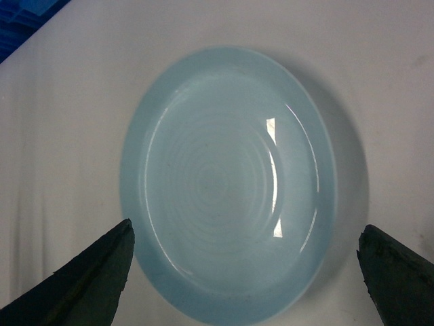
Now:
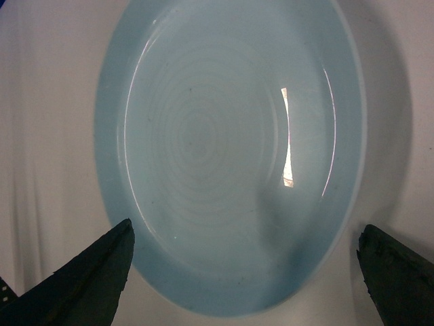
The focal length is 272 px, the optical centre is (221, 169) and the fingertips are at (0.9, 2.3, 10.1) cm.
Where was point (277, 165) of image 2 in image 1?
[276, 209]
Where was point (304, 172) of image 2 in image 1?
[296, 214]
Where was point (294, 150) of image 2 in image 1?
[289, 198]
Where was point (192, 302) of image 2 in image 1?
[206, 317]
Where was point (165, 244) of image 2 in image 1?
[181, 269]
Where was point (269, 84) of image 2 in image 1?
[269, 148]
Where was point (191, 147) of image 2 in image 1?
[206, 190]
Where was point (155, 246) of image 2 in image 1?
[172, 270]
